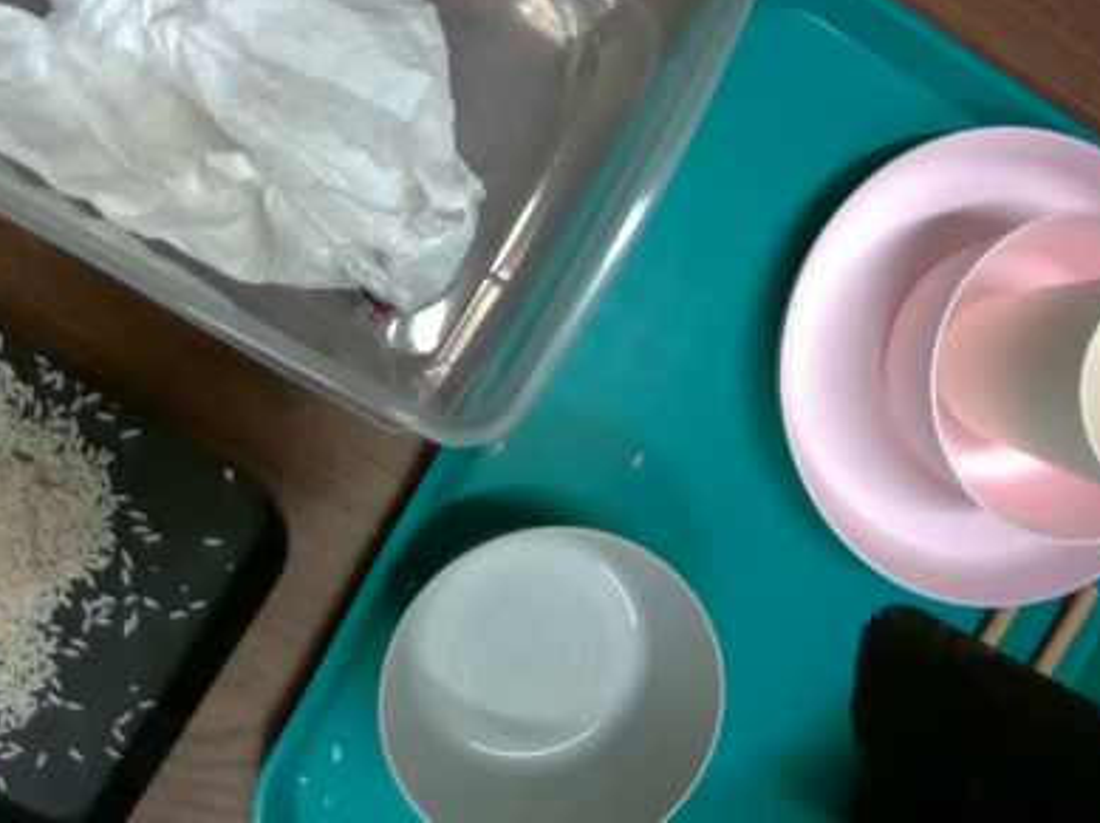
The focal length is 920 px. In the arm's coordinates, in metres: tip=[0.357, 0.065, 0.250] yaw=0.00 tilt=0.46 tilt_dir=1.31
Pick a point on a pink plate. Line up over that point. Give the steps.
Pink plate: at (993, 176)
Where the gripper would land: (335, 396)
Gap right in the picture: about 0.263 m
Gap up in the picture: about 0.088 m
Picture right, in the arm's axes = (cos(yaw), sin(yaw)) = (cos(0.00), sin(0.00)) = (1.000, 0.000)
Picture up, in the arm's axes = (-sin(yaw), cos(yaw)) = (0.000, 1.000)
Move = gap right * picture right + gap up * picture up = 0.263 * (1.000, 0.000) + 0.088 * (0.000, 1.000) = (0.263, 0.088) m
New position = tip + move = (0.357, 0.065) + (0.263, 0.088) = (0.620, 0.153) m
Distance to move = sqrt(0.263^2 + 0.088^2) = 0.277 m
Lined up already (within 0.02 m)? 0.277 >= 0.02, so no
